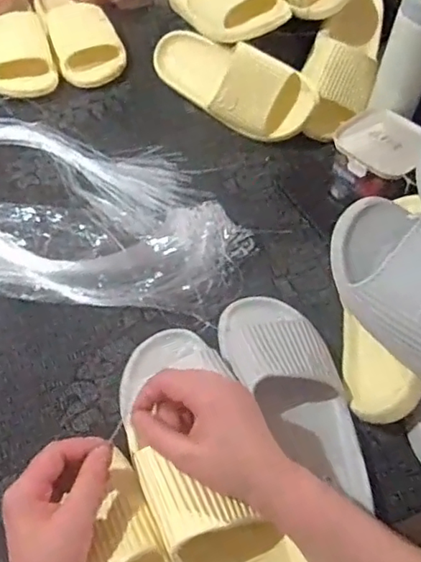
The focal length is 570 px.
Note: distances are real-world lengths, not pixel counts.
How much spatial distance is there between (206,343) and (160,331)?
0.050m

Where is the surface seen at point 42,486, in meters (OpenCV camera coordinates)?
(-0.127, 0.156, 0.439)

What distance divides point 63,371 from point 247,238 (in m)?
0.256

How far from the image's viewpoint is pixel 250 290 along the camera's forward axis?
0.649m

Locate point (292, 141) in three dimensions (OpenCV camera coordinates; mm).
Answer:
(116, -198, 794)

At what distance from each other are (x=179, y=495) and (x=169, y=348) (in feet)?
0.579

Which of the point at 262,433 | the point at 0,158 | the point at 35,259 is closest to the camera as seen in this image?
the point at 262,433

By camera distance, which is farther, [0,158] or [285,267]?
[0,158]

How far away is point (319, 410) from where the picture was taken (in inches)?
21.67

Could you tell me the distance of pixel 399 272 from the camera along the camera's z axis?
48.9 centimetres

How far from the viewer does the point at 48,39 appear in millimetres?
850

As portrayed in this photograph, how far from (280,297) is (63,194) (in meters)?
0.306

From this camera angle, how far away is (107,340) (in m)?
0.611

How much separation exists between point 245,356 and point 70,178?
1.139ft

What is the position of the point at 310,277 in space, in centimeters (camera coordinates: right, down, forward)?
(11.9, -0.5, 66.9)

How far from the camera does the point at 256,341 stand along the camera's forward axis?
57.7 cm

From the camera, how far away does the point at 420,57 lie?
737 mm

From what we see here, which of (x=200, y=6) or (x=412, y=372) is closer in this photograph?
(x=412, y=372)

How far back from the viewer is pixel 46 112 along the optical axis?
80.1 cm

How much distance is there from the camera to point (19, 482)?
1.418 feet

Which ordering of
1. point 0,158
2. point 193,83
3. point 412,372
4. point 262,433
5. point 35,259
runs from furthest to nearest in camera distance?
1. point 193,83
2. point 0,158
3. point 35,259
4. point 412,372
5. point 262,433

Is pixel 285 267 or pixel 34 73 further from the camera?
pixel 34 73

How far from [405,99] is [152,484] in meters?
0.603
